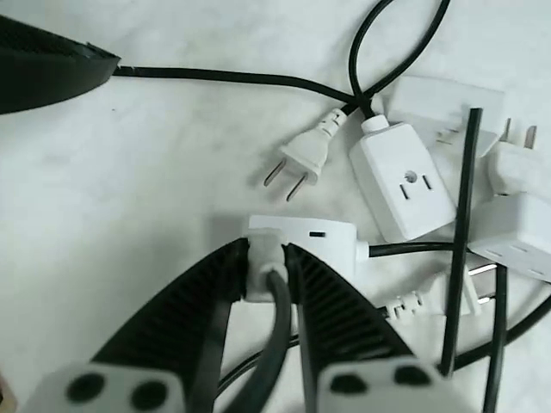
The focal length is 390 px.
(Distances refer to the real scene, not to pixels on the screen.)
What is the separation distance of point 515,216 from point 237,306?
0.390 ft

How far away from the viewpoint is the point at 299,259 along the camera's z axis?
0.125 meters

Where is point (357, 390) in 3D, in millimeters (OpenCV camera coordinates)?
(16, 35, 72)

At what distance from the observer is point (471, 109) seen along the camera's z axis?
0.539ft

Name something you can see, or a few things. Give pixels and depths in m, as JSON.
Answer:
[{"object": "white plug", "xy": [264, 279], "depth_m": 0.121}, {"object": "outlet socket", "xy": [404, 182], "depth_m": 0.168}, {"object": "loose two-prong plug", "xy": [303, 157], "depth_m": 0.186}, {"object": "white socket block", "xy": [314, 240], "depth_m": 0.169}]

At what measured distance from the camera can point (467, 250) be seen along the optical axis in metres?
0.181

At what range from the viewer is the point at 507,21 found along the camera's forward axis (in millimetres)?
225

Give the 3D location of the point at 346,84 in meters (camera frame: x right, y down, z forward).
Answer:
(0.041, -0.063, 0.212)

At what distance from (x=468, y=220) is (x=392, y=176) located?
0.037 metres

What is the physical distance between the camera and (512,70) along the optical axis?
0.710 feet

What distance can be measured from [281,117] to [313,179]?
0.040 metres

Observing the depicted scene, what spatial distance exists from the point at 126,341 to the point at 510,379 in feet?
0.567

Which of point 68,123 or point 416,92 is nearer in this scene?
point 416,92

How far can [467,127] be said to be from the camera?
0.544 ft

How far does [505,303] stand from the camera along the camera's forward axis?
0.554ft

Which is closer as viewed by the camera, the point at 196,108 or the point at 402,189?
the point at 402,189

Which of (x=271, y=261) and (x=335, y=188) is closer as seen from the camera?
(x=271, y=261)

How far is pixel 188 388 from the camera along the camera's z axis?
0.249 feet
